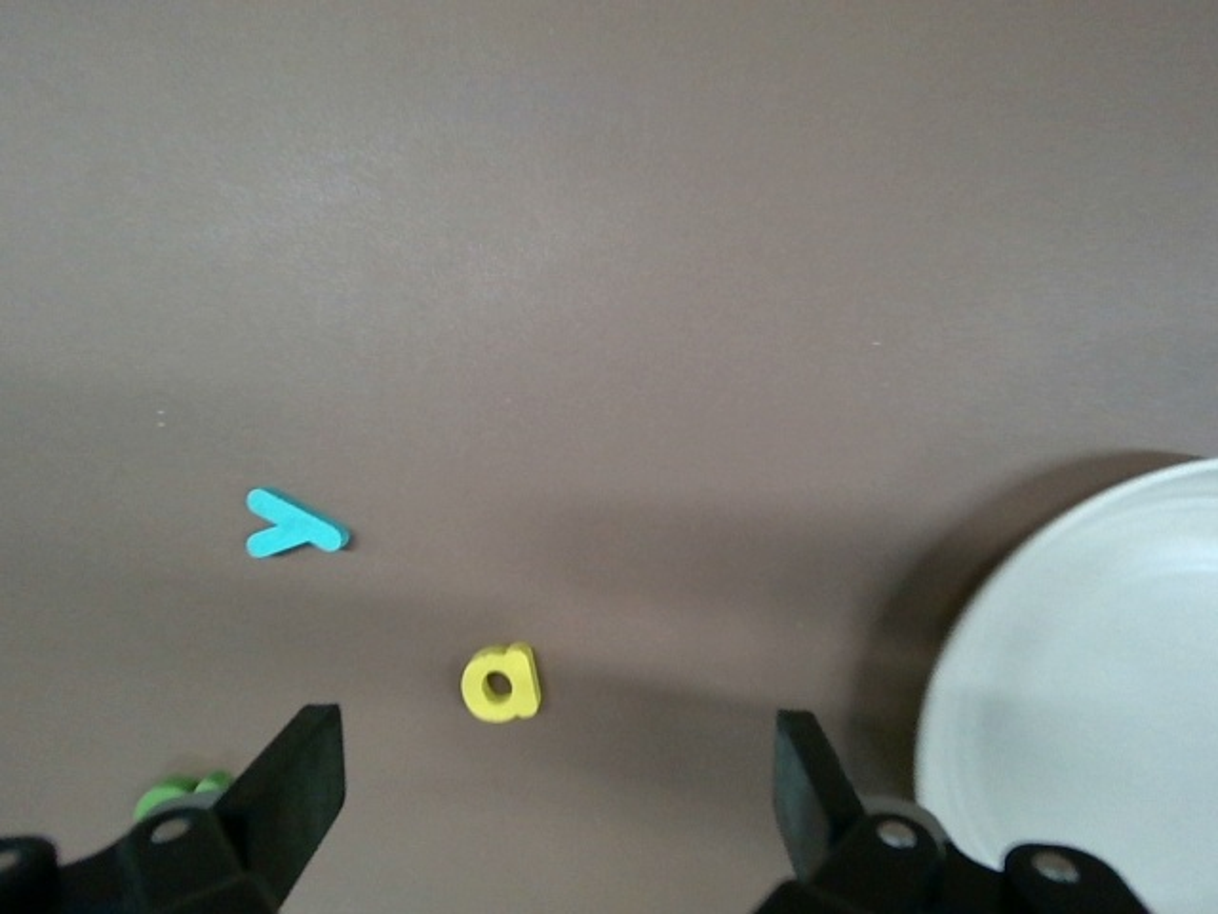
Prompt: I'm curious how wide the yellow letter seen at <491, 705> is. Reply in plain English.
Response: Looks like 2.7 cm.

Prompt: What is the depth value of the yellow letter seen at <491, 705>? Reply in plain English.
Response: Its depth is about 25.3 cm.

